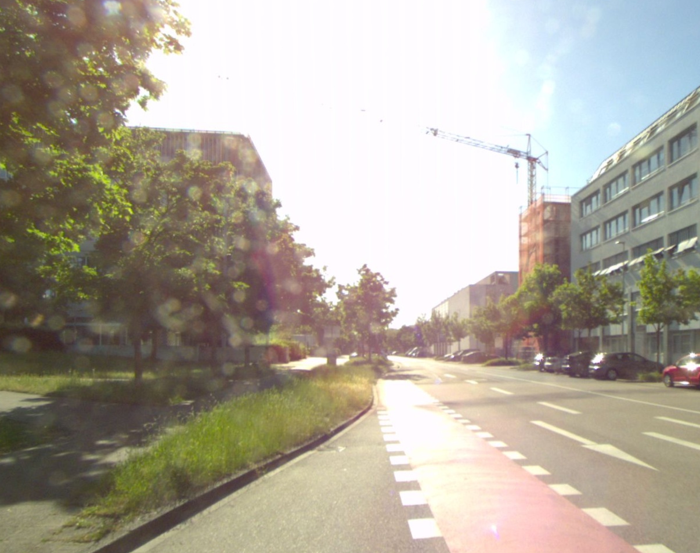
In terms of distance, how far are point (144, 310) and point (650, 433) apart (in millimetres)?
13781

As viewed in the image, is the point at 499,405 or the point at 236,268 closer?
the point at 499,405

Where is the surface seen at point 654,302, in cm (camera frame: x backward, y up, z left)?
(-2329, -117, -1451)

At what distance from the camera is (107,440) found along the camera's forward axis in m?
9.24

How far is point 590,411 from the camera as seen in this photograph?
1320 cm

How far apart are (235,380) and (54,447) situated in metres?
15.2

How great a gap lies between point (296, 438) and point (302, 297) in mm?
23097

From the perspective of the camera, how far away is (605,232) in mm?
48155

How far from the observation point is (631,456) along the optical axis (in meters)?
7.38

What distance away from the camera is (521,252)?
2769 inches

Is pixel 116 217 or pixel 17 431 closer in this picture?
pixel 116 217

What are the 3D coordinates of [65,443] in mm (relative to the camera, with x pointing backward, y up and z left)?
(-9041, -2766, 4517)

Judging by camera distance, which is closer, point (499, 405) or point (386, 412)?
point (386, 412)

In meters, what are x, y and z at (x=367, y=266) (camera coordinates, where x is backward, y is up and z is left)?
(-42.00, 0.64, -1.74)

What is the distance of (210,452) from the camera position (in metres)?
6.94

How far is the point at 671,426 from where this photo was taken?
10.1 m

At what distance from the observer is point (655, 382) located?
23.0 meters

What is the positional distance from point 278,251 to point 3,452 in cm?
1763

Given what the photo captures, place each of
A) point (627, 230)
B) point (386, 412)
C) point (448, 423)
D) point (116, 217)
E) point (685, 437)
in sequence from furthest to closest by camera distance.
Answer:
point (627, 230) > point (386, 412) > point (448, 423) > point (685, 437) > point (116, 217)

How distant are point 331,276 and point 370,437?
2297 centimetres

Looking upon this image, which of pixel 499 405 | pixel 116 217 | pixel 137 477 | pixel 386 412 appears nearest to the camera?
pixel 137 477

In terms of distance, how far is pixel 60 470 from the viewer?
23.2ft

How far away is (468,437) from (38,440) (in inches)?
293
